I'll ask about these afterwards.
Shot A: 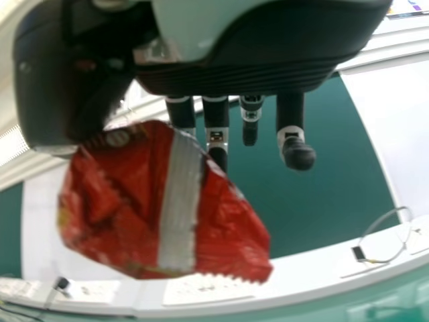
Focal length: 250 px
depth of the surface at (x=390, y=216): 45.9cm.
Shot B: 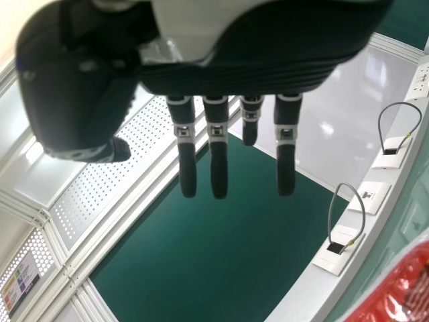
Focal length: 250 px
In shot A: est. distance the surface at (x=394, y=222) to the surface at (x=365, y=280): 14.9cm.
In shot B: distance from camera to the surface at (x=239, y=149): 66.7cm.
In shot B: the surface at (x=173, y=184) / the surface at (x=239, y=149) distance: 20.2cm.
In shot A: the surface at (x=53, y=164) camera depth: 77.2cm.
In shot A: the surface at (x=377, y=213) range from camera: 46.9cm.
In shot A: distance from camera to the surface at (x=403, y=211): 45.3cm.
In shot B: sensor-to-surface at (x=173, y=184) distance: 65.9cm.
